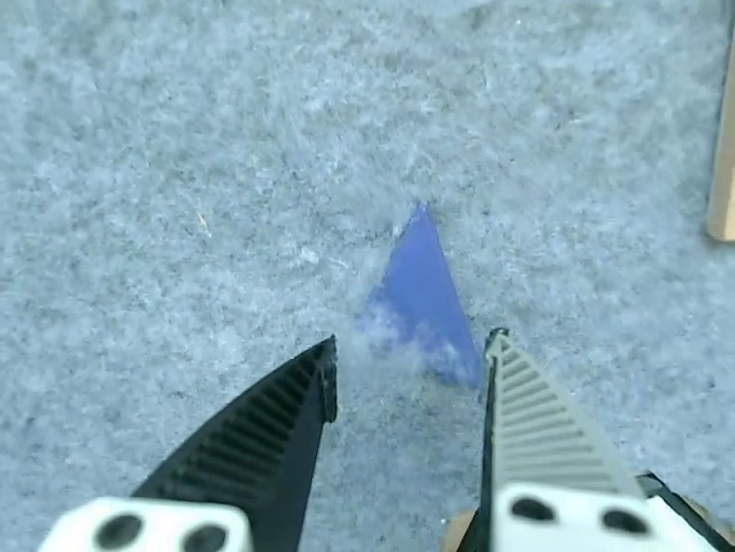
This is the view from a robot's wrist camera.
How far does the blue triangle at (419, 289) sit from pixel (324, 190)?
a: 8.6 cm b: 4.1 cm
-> b: 4.1 cm
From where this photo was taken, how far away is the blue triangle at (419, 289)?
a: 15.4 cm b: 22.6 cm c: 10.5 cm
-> a: 15.4 cm
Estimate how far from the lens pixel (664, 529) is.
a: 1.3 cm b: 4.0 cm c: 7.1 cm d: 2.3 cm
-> c: 7.1 cm
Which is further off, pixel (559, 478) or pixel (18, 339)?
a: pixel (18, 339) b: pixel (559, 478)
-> a: pixel (18, 339)
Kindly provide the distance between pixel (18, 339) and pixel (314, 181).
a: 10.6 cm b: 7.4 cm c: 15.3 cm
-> a: 10.6 cm
